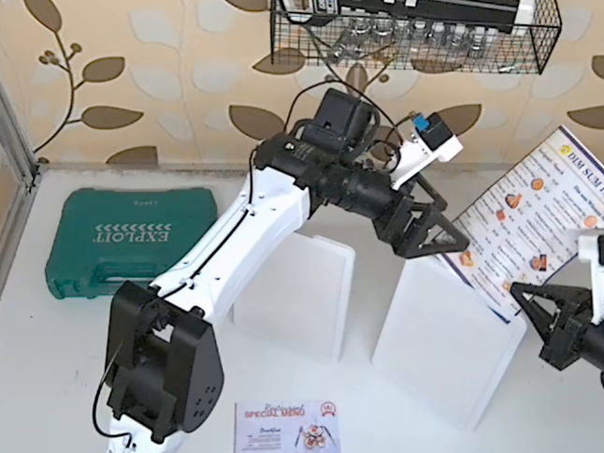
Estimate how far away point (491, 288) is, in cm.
79.5
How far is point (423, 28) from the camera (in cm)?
89.3
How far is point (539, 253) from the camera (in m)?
0.76
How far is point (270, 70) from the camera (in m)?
1.10
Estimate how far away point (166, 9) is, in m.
1.02
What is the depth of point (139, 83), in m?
1.13
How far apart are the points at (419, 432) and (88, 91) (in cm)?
74.7
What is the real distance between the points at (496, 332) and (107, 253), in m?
0.59
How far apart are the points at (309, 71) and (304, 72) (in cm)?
1.0
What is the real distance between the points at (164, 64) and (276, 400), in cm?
55.3
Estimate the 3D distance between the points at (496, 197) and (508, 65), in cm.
19.9
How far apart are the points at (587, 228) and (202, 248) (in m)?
0.41
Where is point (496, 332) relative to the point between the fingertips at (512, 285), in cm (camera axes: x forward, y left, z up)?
0.9, 1.6, -5.4
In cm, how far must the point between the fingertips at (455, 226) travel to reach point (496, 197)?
5.9
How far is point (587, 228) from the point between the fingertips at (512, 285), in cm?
10.4
